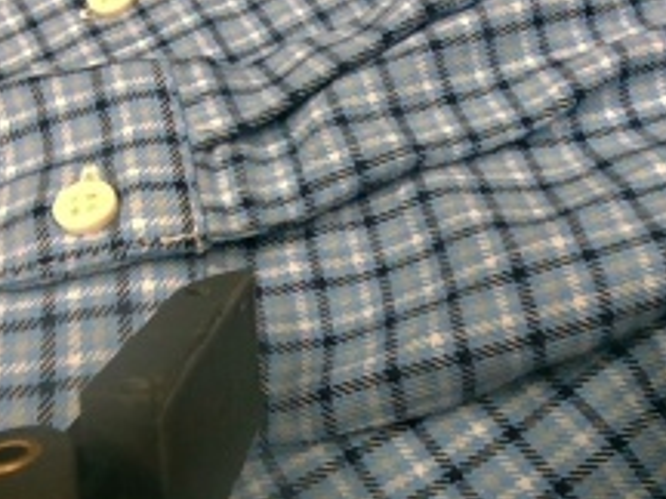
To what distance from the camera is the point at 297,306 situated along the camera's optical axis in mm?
113

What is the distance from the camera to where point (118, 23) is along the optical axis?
0.151 m

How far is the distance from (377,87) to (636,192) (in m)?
0.051

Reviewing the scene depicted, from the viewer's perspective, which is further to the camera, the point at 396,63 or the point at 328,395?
the point at 396,63

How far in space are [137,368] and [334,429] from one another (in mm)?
41

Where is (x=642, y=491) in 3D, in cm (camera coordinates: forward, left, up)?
(8.8, -4.3, -3.4)

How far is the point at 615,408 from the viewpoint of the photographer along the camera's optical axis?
96 millimetres

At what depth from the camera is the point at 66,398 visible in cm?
10.3

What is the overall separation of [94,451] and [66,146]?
0.252 ft

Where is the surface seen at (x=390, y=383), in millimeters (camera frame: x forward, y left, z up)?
(100, -9, -20)

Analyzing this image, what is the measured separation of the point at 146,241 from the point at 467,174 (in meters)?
0.056

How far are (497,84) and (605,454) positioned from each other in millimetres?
73

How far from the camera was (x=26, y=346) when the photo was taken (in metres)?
0.107

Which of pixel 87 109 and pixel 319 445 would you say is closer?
pixel 319 445

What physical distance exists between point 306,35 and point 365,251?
5.5 cm

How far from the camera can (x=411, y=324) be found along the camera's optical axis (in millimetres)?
103

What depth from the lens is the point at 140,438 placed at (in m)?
0.063

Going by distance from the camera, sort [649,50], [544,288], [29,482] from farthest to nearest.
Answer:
1. [649,50]
2. [544,288]
3. [29,482]

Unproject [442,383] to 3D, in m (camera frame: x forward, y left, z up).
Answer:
(0.099, -0.017, -0.020)

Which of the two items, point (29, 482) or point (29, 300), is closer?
point (29, 482)

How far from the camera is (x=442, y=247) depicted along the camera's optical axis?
0.358 feet

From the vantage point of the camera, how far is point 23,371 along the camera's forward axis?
0.345 ft

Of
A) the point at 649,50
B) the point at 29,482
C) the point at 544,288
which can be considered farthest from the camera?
the point at 649,50
